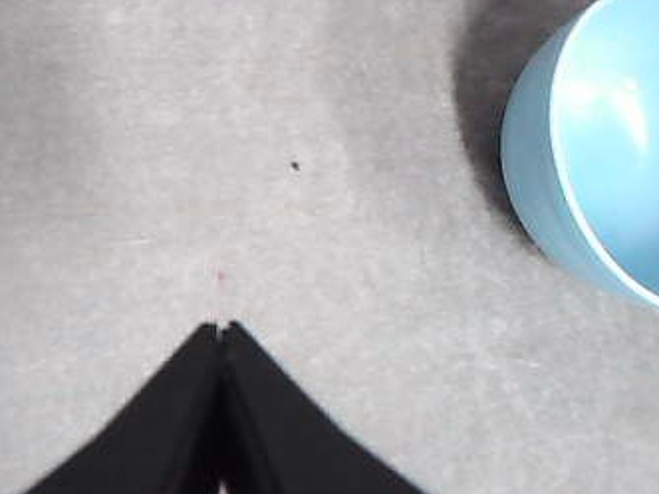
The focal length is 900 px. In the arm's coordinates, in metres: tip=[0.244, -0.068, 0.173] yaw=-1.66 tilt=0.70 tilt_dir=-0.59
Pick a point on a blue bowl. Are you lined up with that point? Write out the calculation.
Blue bowl: pixel (652, 157)
Spot straight below the gripper: (24, 391)
Offset right in the image ~ 0.247 m
Offset up in the image ~ 0.090 m
Image right, in the arm's axes = (cos(yaw), sin(yaw)) = (cos(-1.66), sin(-1.66)) = (-0.089, -0.996)
Image up, in the arm's axes = (-sin(yaw), cos(yaw)) = (0.996, -0.089)
Move = offset right * image right + offset up * image up = 0.247 * (-0.089, -0.996) + 0.090 * (0.996, -0.089) = (0.068, -0.254) m
Goal = tip + move = (0.244, -0.068) + (0.068, -0.254) = (0.312, -0.322) m
Length of the move = sqrt(0.068**2 + (-0.254)**2) = 0.263 m
Lined up (within 0.02 m)? 0.263 >= 0.02, so no
